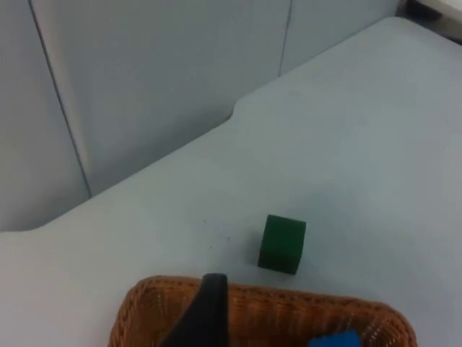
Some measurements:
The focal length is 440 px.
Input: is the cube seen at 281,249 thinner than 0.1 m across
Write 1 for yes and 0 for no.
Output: 1
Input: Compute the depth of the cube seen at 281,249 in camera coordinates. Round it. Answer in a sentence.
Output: The cube seen at 281,249 sits 51 cm from the camera.
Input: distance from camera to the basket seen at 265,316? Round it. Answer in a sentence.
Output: The estimated depth of the basket seen at 265,316 from the camera is 47 cm.
